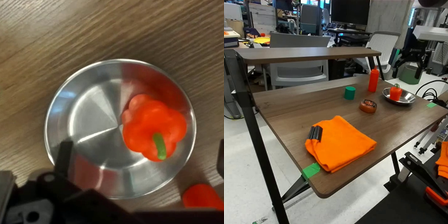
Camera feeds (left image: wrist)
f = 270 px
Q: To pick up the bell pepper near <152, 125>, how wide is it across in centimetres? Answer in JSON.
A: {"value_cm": 4.3}
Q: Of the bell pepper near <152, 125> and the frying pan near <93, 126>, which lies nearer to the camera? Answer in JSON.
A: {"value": "bell pepper"}
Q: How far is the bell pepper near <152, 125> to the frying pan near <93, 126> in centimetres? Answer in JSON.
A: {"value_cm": 7.9}
